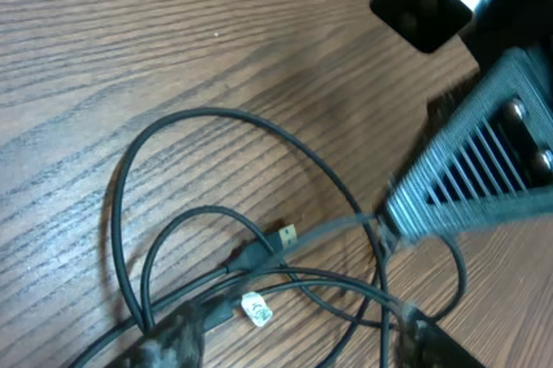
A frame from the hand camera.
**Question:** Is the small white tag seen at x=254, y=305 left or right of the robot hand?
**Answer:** left

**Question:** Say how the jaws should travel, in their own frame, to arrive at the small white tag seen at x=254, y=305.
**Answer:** 2.6 cm to the left, 8.6 cm down and 9.8 cm forward

